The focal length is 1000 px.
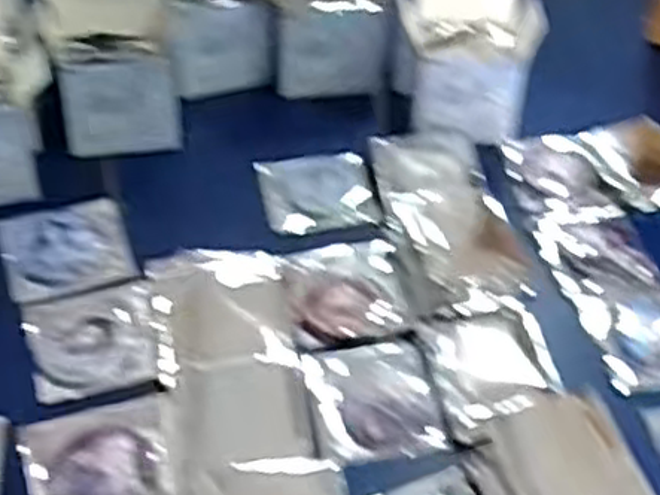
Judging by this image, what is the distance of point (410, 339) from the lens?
0.785 m

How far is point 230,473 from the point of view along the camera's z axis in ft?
2.129

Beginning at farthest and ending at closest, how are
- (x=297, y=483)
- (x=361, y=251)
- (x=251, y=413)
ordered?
(x=361, y=251)
(x=251, y=413)
(x=297, y=483)

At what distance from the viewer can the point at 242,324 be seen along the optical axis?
785 mm

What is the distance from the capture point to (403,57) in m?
0.993

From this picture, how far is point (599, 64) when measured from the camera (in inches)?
45.16

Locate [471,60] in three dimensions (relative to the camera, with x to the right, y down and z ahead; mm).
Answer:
(133, -176, 930)

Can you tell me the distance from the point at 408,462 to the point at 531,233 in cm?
26.4

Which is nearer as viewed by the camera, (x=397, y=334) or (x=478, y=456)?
(x=478, y=456)

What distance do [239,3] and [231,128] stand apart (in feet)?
0.402

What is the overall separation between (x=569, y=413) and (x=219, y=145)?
0.440 metres

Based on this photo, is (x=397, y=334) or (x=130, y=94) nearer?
(x=397, y=334)

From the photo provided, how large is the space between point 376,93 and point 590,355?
1.154ft

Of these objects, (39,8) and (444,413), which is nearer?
(444,413)

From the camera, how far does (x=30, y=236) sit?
2.819 ft

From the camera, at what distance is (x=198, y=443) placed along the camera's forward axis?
70.7 cm

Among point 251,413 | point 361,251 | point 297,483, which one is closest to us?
point 297,483

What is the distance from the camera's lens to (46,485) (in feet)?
2.249

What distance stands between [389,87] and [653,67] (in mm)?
337

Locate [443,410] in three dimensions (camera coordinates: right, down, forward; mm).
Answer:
(82, 118, 727)

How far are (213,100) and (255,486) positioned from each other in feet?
1.537

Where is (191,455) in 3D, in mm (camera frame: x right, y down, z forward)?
(-95, 143, 701)

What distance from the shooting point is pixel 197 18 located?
965mm
